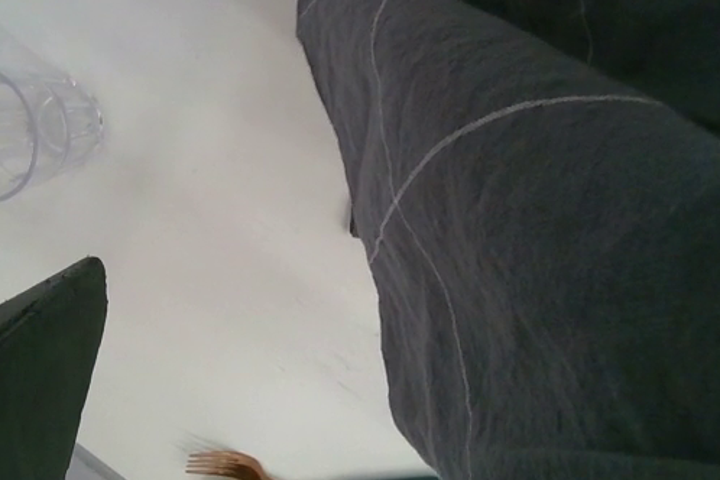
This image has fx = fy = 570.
Align with the copper fork: left or right?
left
The copper fork — depth in centimetres?
45.3
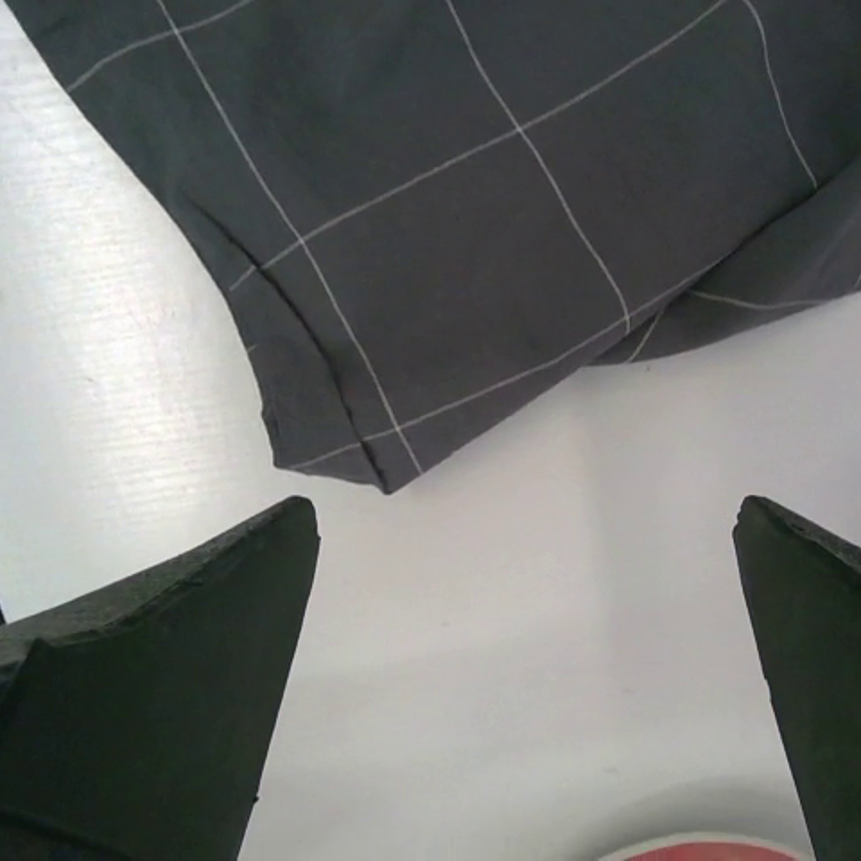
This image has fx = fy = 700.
Align with the dark grey checked cloth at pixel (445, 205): left or right?
left
The dark grey checked cloth — depth in centimetres?
26.5
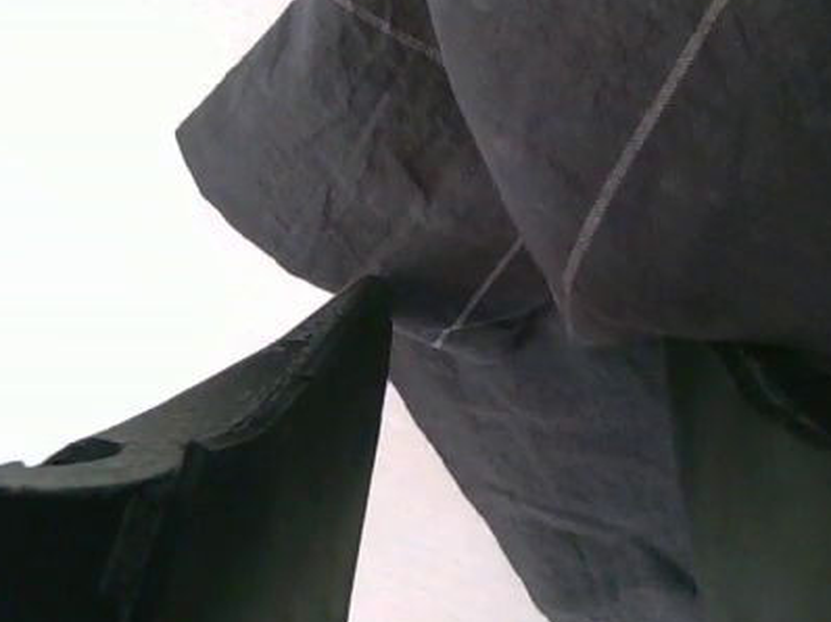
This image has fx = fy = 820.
Align with the dark grey checked cloth at pixel (815, 76): left or right?
right
The dark grey checked cloth at pixel (815, 76) — depth in centimetres?
10.1
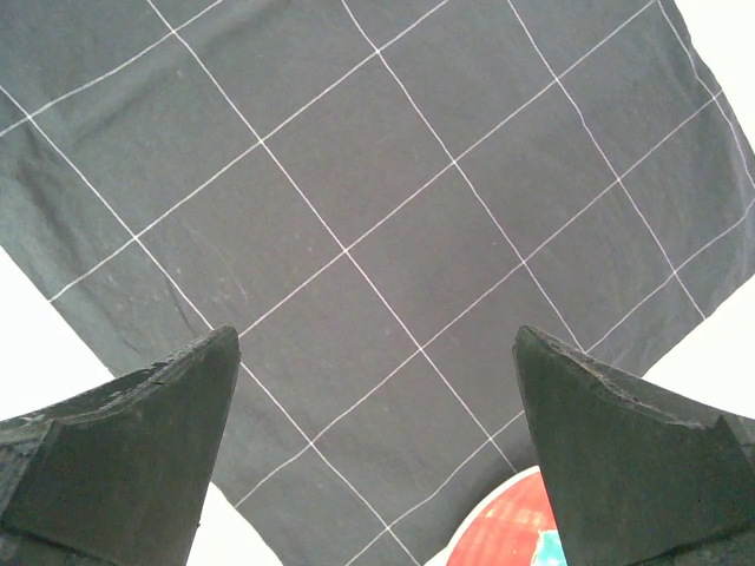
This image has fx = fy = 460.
The dark grey checked cloth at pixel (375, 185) — depth in centimetres?
30.6
